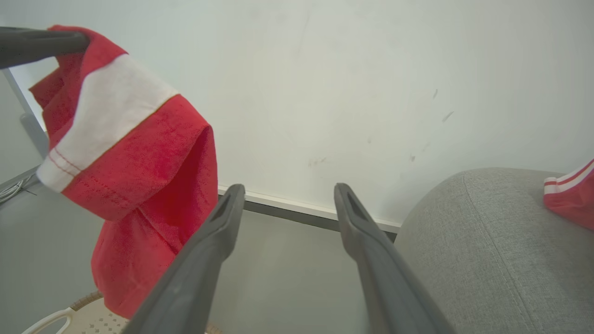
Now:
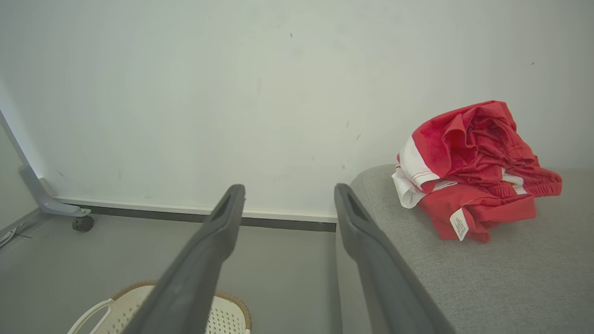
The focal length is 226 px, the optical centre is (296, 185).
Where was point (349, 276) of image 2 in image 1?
out of view
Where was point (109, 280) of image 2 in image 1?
hidden
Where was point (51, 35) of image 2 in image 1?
out of view
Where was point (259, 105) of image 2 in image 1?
[303, 52]
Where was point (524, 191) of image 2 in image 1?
out of view
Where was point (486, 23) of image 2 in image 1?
out of view
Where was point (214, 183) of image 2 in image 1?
[233, 158]
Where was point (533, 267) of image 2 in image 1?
out of view
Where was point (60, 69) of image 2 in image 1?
out of view
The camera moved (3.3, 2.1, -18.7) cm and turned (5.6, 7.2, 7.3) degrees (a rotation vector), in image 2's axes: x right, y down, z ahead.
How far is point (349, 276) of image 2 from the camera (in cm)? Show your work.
In image 1: out of view, so can't triangulate
Depth by eye ≈ 38.5 cm
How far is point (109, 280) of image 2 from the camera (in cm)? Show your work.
In image 1: hidden, so can't triangulate
Depth by eye ≈ 64.7 cm
